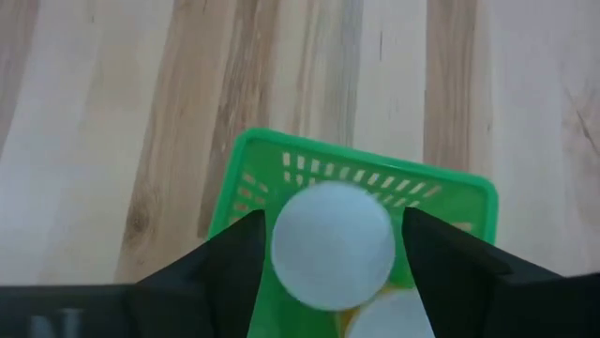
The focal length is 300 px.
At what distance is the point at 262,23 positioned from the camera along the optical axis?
0.200 m

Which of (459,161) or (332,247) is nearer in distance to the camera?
(332,247)

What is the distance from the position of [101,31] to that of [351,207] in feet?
0.692

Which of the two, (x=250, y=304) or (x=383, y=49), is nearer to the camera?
(x=250, y=304)

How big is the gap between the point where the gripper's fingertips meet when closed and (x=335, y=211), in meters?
0.014

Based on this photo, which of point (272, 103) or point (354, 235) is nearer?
point (354, 235)

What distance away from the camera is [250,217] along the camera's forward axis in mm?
98

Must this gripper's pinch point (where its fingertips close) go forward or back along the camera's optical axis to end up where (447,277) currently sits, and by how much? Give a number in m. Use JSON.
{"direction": "back", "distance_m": 0.034}

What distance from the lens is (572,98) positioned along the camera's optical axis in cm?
18.7

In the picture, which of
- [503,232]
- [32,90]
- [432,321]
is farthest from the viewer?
[32,90]

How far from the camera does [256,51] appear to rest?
19.6 cm

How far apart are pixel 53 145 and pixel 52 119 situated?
0.058 feet

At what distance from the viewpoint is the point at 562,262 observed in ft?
0.546

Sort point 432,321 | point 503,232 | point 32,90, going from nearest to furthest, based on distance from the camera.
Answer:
point 432,321 < point 503,232 < point 32,90

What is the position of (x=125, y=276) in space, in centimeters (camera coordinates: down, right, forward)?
(5.8, -10.0, 16.8)

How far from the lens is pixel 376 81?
19.0 cm

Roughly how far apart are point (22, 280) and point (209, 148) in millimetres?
126

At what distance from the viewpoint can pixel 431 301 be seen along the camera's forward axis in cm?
8.4

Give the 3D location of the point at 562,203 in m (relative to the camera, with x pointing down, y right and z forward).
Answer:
(0.018, 0.149, 0.173)

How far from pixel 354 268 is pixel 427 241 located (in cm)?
2.3

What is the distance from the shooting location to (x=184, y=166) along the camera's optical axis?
18.1cm

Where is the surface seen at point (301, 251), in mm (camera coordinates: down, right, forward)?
(25, -1, 95)

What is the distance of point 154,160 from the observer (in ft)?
0.596

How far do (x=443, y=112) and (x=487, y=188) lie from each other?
77 millimetres

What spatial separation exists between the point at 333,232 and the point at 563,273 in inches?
6.13

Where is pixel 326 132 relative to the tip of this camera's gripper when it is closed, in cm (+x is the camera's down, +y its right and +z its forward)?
(-4.2, 0.3, 7.5)

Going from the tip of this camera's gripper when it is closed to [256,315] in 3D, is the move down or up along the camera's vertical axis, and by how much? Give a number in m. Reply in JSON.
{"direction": "down", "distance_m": 0.058}
